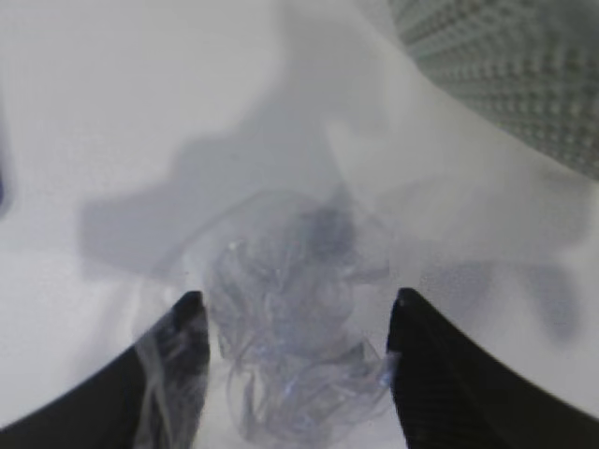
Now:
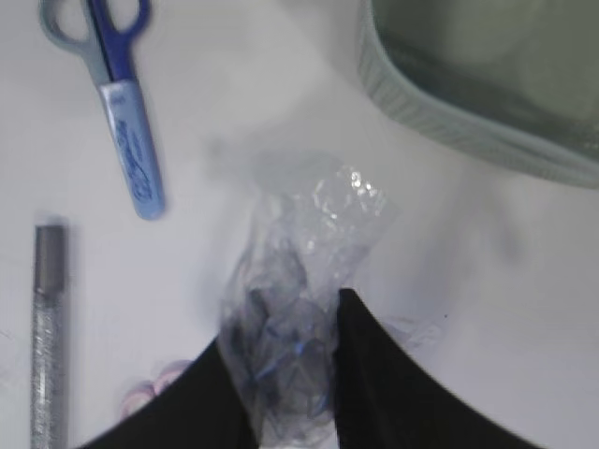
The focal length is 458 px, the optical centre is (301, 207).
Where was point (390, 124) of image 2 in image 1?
[420, 88]
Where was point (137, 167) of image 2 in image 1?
out of view
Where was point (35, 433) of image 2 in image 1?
out of view
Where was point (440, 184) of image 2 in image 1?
[489, 200]
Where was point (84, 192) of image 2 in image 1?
out of view
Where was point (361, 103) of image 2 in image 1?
[374, 42]
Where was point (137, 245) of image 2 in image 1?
out of view
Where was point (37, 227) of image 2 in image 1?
out of view
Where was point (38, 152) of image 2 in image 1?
out of view
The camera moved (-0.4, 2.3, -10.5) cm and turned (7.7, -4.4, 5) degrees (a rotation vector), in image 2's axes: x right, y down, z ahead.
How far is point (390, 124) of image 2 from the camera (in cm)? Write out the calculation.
In image 1: (420, 88)
Lens distortion: small
Without the rotation = (420, 88) rotated by (-7.7, 4.4, -5) degrees = (446, 139)
Disparity in x = 446 − 390 = 56 px
Pixels from centre = 446 − 301 = 145 px
Depth = (focal length × move right − pixels from centre × move ahead) / disparity = (458 × (-0.4) − 145 × (-10.5)) / 56 = (-183.2 − (-1522.5)) / 56 = 1339.3 / 56 = 23.9 cm
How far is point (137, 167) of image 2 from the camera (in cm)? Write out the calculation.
In image 1: out of view, so can't triangulate
Estimated depth ≈ 23.2 cm
